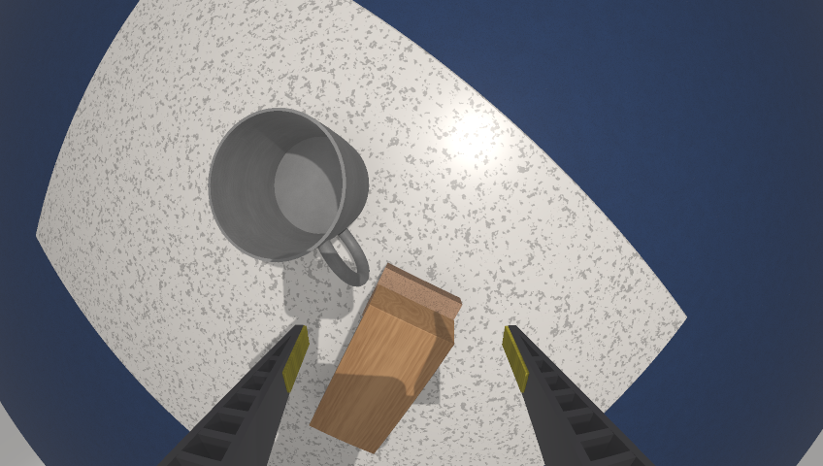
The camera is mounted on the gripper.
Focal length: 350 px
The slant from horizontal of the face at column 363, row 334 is 9 degrees.
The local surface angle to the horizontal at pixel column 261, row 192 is 88 degrees.
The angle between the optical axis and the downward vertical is 8 degrees.
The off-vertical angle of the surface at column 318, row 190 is 90 degrees.
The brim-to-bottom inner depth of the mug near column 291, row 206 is 10.3 centimetres.
